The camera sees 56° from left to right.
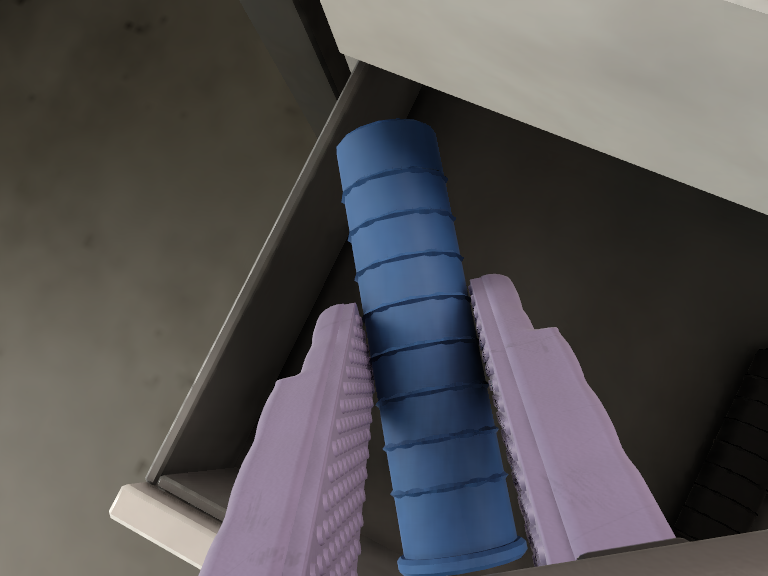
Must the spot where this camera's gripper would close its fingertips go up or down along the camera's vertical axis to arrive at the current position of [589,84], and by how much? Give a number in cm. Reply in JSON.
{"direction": "up", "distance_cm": 8.1}

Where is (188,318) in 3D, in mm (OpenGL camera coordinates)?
(-285, -44, -1063)

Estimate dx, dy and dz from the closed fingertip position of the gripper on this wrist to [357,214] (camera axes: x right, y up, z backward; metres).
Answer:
(-0.018, 0.032, 0.006)

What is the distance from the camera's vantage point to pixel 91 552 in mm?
1013

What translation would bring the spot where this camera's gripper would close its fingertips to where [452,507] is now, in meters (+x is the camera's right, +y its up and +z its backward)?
(0.006, -0.042, 0.029)

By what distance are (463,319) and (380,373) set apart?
2.6 centimetres

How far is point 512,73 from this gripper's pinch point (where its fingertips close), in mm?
114

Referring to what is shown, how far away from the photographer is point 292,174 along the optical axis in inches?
42.75

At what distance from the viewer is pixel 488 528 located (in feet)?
0.586

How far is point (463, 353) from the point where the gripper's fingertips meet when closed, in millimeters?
21

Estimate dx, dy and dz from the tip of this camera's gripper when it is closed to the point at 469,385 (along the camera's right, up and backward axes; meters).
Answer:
(0.012, -0.013, 0.020)

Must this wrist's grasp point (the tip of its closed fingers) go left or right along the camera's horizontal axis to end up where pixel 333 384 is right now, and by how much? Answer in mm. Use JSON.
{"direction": "left", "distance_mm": 21}

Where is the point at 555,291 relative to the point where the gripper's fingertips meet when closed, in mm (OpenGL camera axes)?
(84, 10, -194)

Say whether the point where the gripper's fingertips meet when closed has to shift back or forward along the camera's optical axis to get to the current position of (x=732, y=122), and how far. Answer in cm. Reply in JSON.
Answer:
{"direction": "forward", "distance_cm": 2.4}

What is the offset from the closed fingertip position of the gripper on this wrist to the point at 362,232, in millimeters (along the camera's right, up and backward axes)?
(-16, 27, 8)

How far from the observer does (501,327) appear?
163 mm

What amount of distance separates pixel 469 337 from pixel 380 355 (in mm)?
24

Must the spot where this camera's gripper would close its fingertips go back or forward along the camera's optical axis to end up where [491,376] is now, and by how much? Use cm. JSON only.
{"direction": "back", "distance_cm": 3.3}

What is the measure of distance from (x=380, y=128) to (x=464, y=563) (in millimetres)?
115

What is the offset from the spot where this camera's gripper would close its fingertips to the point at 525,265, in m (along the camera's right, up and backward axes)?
(0.069, 0.024, -0.200)
